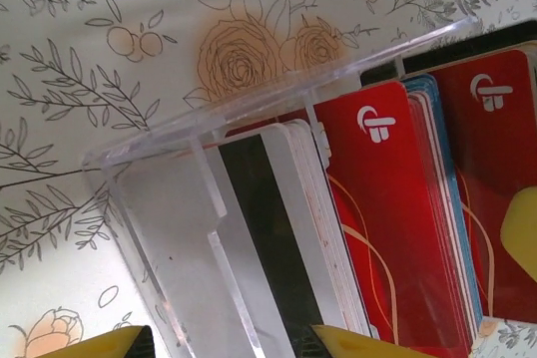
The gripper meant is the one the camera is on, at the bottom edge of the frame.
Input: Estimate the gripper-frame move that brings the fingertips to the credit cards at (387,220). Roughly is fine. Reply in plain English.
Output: Approximately 2in to the right, 1in up and 1in forward.
